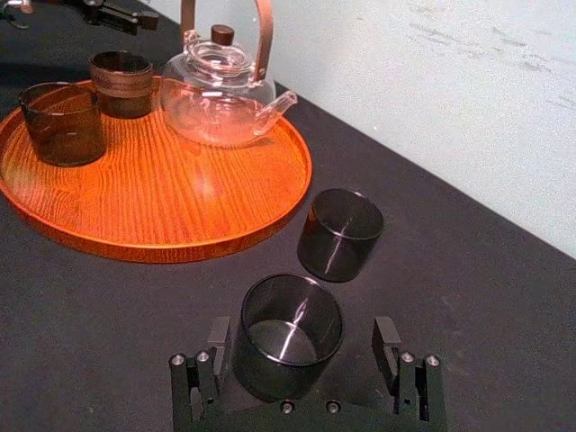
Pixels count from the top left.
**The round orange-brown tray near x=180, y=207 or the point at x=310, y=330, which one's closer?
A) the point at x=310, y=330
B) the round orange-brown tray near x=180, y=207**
A) the point at x=310, y=330

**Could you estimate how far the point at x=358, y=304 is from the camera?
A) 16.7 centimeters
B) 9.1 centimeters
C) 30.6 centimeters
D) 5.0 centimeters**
C) 30.6 centimeters

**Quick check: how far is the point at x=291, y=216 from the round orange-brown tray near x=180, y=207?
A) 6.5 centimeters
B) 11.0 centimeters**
B) 11.0 centimeters

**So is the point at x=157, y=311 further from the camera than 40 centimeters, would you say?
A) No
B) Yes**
A) No

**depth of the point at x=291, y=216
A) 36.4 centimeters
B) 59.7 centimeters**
A) 36.4 centimeters

